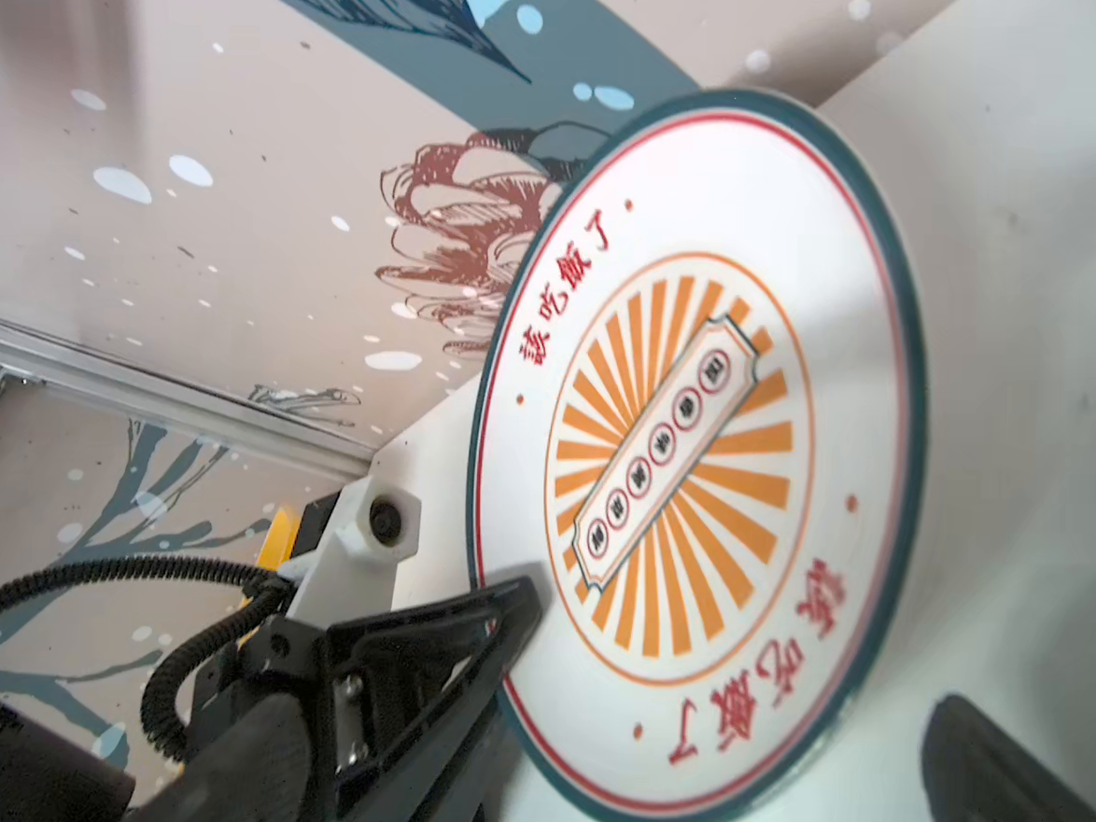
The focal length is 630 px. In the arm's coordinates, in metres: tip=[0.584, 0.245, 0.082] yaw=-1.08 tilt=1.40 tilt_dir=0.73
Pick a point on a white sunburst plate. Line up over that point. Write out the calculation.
White sunburst plate: at (695, 456)
Going straight down, the gripper lands at: (781, 769)
Error right in the image ≈ -0.007 m
Error up in the image ≈ 0.067 m
Image right, in the arm's axes = (cos(yaw), sin(yaw)) = (cos(-1.08), sin(-1.08)) = (0.471, -0.882)
Image up, in the arm's axes = (-sin(yaw), cos(yaw)) = (0.882, 0.471)
Move = error right * image right + error up * image up = -0.007 * (0.471, -0.882) + 0.067 * (0.882, 0.471) = (0.056, 0.038) m
Target = tip + move = (0.584, 0.245) + (0.056, 0.038) = (0.640, 0.283) m
Distance to move = sqrt(0.056^2 + 0.038^2) = 0.068 m
Already lined up (within 0.02 m)? 0.068 >= 0.02, so no
